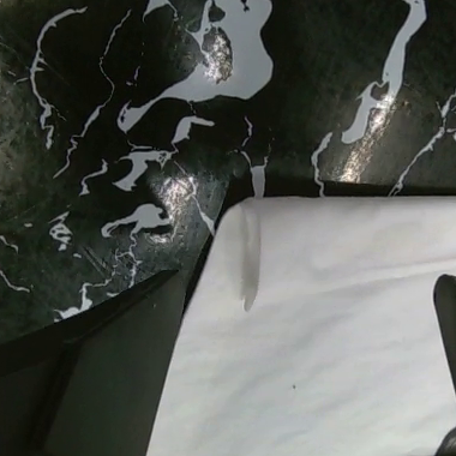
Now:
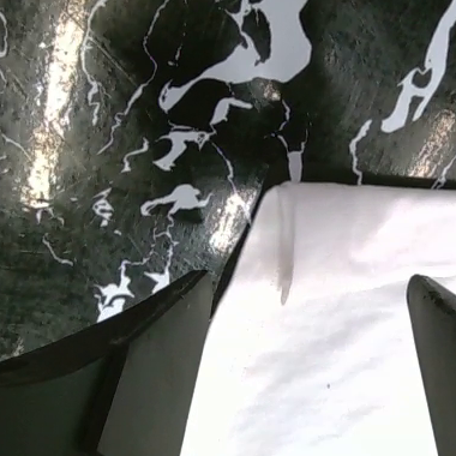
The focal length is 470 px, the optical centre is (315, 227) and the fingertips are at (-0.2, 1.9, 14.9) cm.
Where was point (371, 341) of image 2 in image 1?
[334, 341]
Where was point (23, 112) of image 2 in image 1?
out of view
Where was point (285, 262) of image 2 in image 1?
[249, 274]
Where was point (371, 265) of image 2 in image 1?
[333, 271]
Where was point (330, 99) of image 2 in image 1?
[292, 113]
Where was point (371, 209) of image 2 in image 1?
[333, 219]
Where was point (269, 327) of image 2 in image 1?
[234, 337]
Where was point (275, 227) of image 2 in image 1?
[239, 241]
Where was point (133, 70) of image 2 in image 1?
[89, 91]
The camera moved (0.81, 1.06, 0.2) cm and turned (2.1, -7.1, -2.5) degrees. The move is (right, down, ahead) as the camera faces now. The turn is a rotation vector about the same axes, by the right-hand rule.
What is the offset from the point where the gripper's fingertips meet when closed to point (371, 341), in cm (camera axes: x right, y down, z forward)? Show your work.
Same point in image 1: (334, 341)
Lens distortion: small
With the camera's turn undone = (334, 341) rotated by (-2.1, 7.1, 2.5) degrees = (388, 363)
Disparity in y = 363 - 341 = 22 px
Pixels from centre = 363 - 227 = 136 px
Depth = (focal length * move down - pixels from centre * move ahead) / disparity = (470 * 1.06 - 136 * 0.2) / 22 = (498.2 - 27.2) / 22 = 471 / 22 = 21.4 cm
Right of the camera = (x - centre x) * depth / focal length = (371 - 315) * 21.4 / 470 = 2.5 cm
Down from the camera = (y - centre y) * depth / focal length = (341 - 227) * 21.4 / 470 = 5.2 cm
From the fingertips = (right, down, depth) - fingertips = (2.5, 5.2, 21.4) - (-0.2, 1.9, 14.9) = (2.7, 3.3, 6.5) cm
If I closed now, would that point be between the fingertips? no
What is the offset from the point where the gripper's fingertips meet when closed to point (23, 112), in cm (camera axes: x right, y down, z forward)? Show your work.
Same point in image 1: out of view, so can't triangulate
Depth ≈ 13.5 cm
Right of the camera = (x - centre x) * depth / focal length = (23 - 315) * 13.5 / 470 = -8.4 cm
Down from the camera = (y - centre y) * depth / focal length = (112 - 227) * 13.5 / 470 = -3.3 cm
From the fingertips = (right, down, depth) - fingertips = (-8.4, -3.3, 13.5) - (-0.2, 1.9, 14.9) = (-8.2, -5.2, -1.4) cm
If I closed now, would that point be between the fingertips? no
